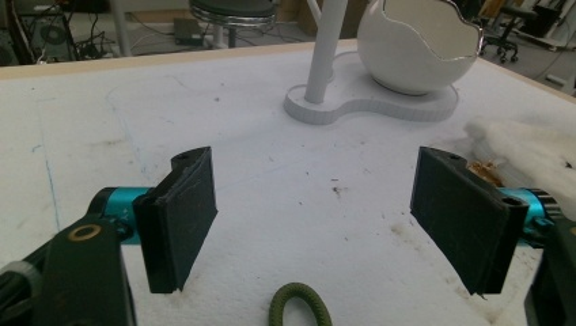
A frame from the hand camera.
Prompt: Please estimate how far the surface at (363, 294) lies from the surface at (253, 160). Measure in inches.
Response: Approximately 5.0 inches

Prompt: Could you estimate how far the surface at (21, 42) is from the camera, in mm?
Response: Approximately 1128 millimetres

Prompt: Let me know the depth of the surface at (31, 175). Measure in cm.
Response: Approximately 19.3 centimetres

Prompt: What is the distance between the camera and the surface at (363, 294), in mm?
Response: Approximately 167 millimetres

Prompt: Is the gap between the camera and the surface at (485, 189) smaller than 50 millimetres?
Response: Nope

